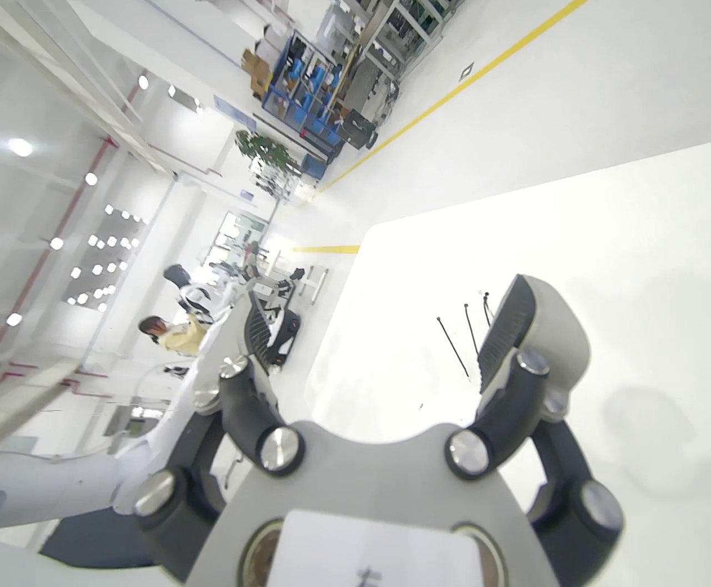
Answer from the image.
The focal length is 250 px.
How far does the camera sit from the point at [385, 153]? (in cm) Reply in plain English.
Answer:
The point at [385, 153] is at a depth of 293.6 cm.
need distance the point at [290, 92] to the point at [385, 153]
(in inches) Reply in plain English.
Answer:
The estimated distance from the point at [385, 153] to the point at [290, 92] is 94.8 in.
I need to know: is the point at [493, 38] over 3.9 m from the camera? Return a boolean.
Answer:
false
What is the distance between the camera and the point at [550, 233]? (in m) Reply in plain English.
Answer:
Seen from the camera, the point at [550, 233] lies at a depth of 0.334 m.
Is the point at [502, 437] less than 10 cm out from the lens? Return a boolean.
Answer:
true
